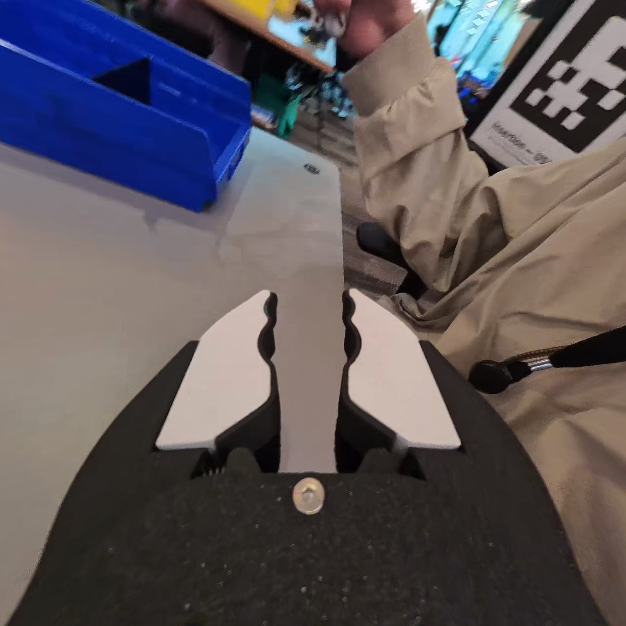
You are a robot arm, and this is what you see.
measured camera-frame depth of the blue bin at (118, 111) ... 24.4 cm.
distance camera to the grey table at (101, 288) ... 23.2 cm.
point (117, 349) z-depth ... 20.9 cm.
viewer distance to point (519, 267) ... 29.0 cm.
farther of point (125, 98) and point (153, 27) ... Point (153, 27).
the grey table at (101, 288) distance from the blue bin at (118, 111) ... 16.5 cm.
